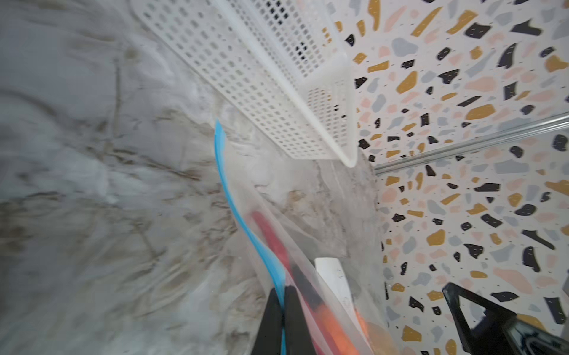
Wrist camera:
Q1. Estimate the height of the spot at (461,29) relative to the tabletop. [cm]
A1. Measured up from the tabletop, the spot at (461,29) is at 29.4 cm.

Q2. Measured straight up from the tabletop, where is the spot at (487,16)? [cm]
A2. Relative to the tabletop, the height of the spot at (487,16) is 33.4 cm.

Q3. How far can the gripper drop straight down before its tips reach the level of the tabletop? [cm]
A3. To bring its tips level with the tabletop, the hand must descend 13.6 cm.

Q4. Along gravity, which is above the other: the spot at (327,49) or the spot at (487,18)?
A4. The one that's higher is the spot at (487,18).

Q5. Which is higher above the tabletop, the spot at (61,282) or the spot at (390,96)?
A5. Of the spot at (61,282) and the spot at (390,96), the spot at (390,96) is higher.

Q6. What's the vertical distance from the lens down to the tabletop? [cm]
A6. The lens's height over the tabletop is 20.5 cm.

